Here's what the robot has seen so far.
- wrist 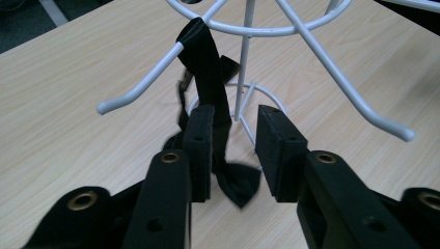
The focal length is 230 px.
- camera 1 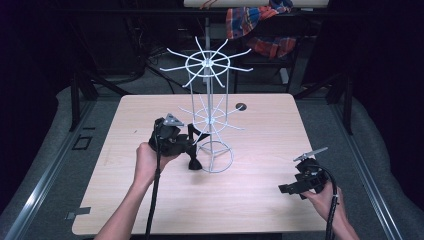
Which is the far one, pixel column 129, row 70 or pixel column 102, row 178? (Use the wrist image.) pixel column 129, row 70
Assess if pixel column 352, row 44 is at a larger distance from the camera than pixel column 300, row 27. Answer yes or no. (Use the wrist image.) Yes.
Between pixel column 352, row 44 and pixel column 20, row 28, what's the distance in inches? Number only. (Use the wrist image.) 65.8
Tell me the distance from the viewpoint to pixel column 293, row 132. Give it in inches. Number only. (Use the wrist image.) 3.4
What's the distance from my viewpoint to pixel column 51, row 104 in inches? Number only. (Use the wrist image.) 12.3
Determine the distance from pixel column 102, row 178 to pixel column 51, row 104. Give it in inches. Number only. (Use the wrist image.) 5.5
